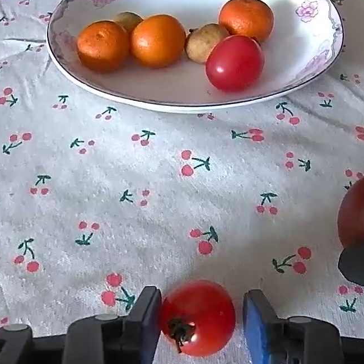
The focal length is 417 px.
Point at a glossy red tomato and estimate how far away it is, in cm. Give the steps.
Pixel: (197, 318)
Endpoints: (168, 339), (231, 297)
Span in the image = √((231 - 168)² + (339 - 297)²) = 76 px
True span ≈ 2.7 cm
Depth = focal length · true span / span in the image = 417 · 2.7 / 76 = 14.8 cm
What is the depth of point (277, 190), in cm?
20.2
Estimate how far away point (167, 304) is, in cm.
14.7
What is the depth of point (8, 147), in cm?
21.6
